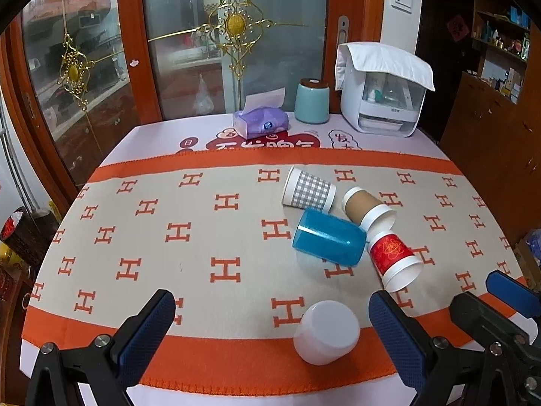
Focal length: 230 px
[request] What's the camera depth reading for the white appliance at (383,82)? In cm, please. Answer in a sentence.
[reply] I'd say 52.8 cm.
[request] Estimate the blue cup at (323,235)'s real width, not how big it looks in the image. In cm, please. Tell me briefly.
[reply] Something like 6.4 cm.
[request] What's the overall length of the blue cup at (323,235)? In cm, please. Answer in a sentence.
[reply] I'd say 10.2 cm.
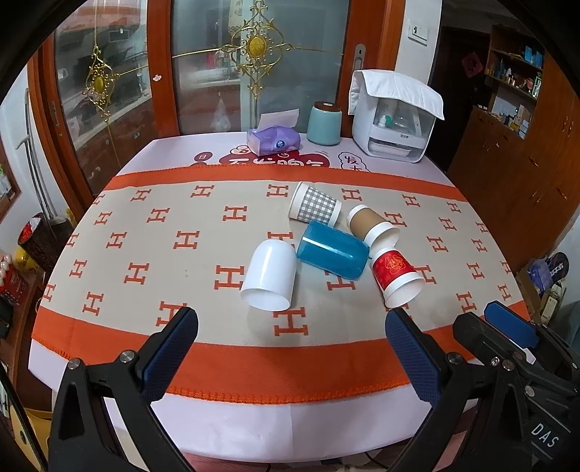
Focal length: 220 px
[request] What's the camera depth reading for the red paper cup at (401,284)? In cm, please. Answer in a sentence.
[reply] I'd say 27.4 cm.
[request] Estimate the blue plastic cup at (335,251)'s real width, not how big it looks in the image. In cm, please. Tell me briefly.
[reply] Something like 6.3 cm.
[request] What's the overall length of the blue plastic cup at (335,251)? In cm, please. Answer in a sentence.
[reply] I'd say 10.1 cm.
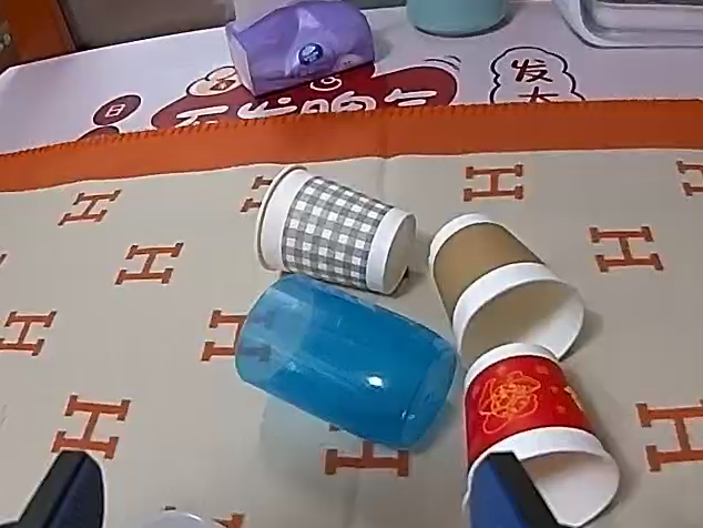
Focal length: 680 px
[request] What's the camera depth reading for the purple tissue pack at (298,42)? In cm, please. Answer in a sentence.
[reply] I'd say 65.0 cm.
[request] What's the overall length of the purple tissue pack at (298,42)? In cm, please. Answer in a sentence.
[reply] I'd say 14.2 cm.
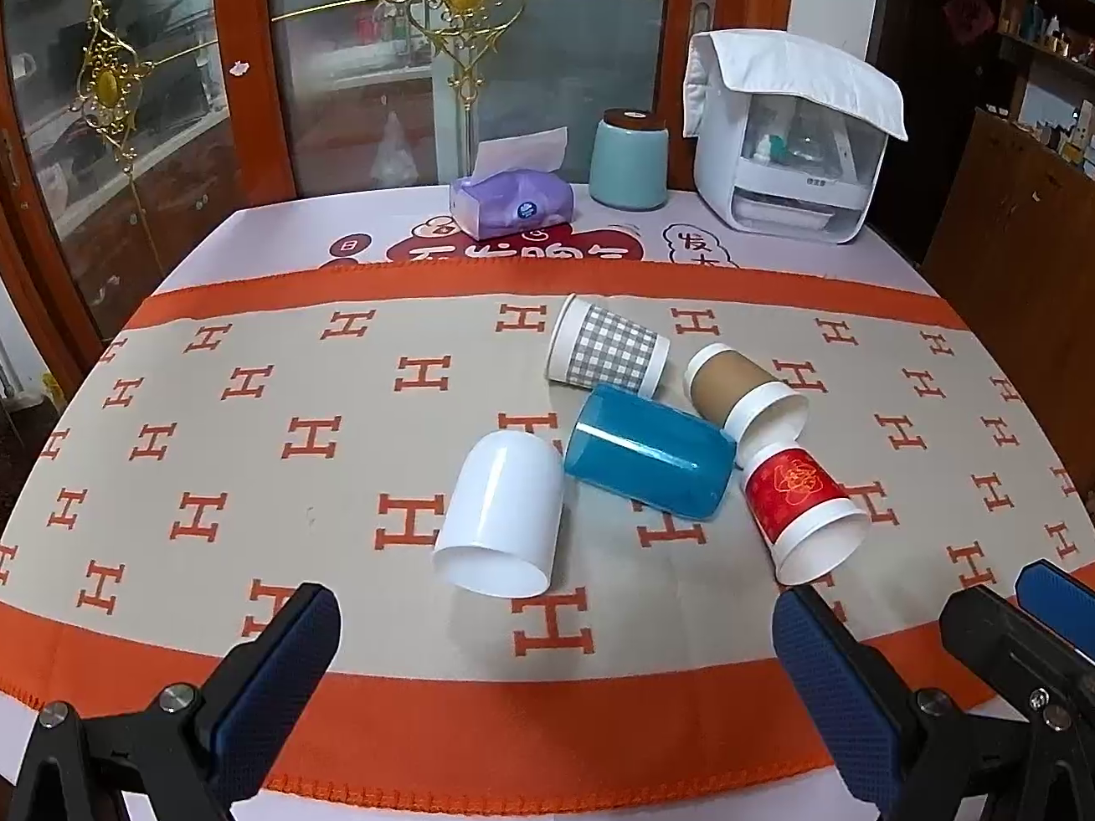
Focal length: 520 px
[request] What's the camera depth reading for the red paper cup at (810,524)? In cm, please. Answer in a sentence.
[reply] I'd say 26.9 cm.
